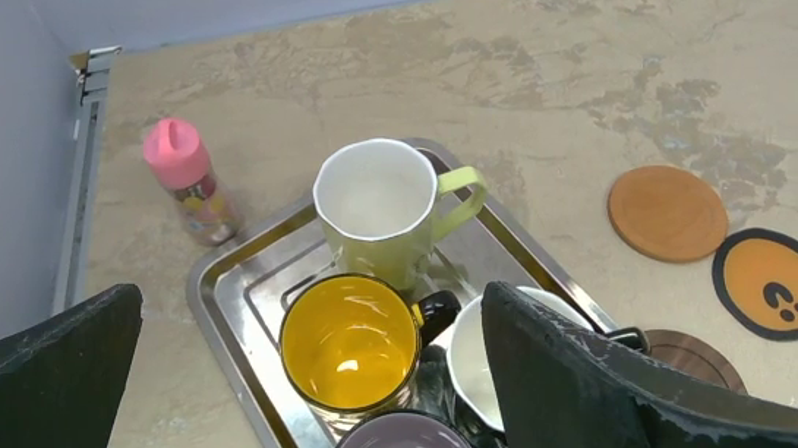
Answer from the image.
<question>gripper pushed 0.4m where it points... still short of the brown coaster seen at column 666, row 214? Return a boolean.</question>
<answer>false</answer>
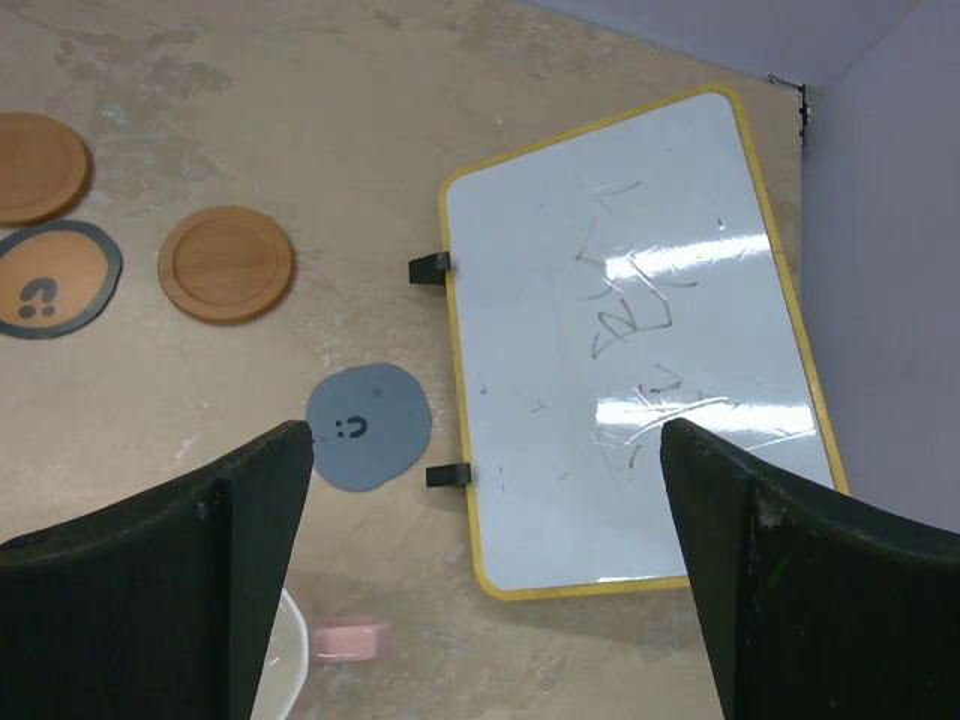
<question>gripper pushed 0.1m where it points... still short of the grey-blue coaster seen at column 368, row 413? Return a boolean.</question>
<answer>true</answer>
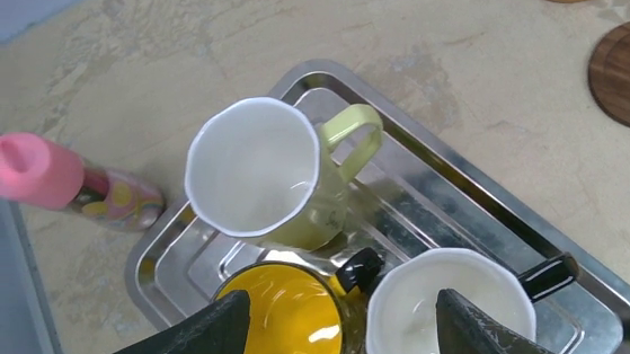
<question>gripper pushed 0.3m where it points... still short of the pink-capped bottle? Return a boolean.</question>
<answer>false</answer>
